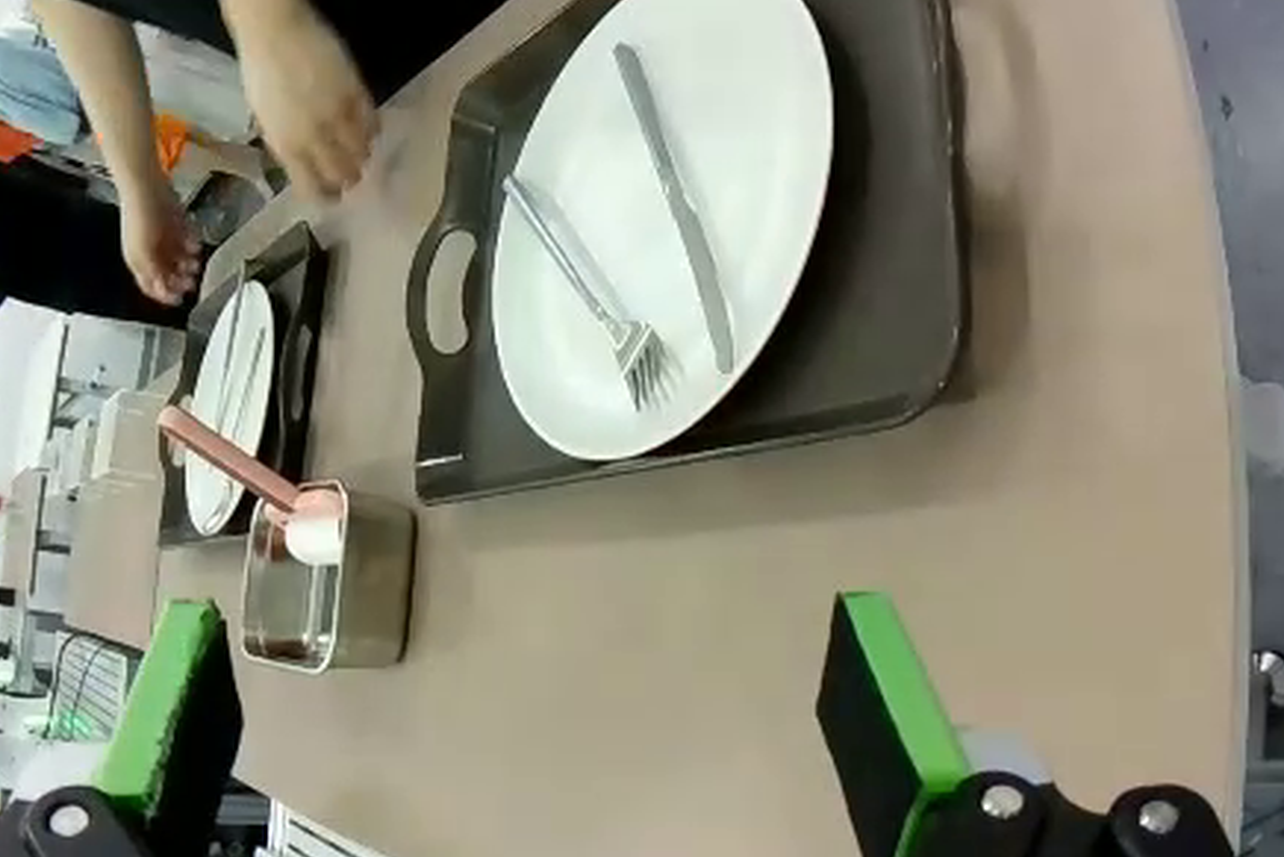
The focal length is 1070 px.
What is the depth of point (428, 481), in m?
0.641
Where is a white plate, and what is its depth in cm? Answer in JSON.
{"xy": [731, 42], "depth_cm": 50.0}
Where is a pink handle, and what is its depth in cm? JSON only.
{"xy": [175, 422], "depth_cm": 68.3}
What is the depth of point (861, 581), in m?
0.388
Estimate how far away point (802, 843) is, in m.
0.374
